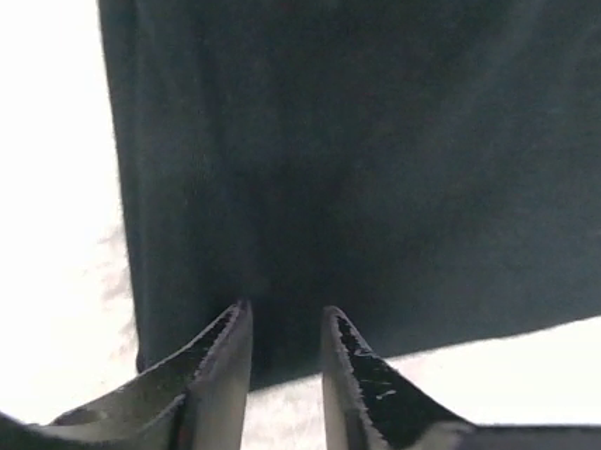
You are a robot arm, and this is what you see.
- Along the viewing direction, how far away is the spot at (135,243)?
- 149 mm
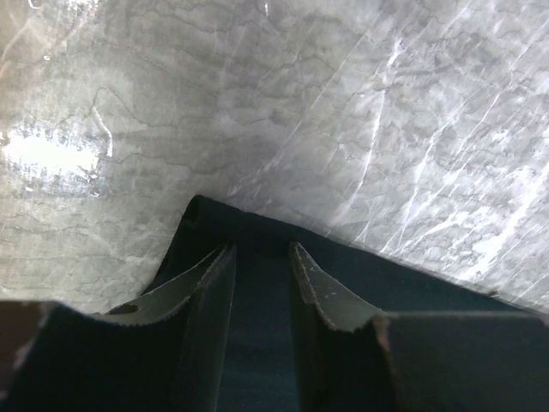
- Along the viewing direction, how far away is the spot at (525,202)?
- 200 mm
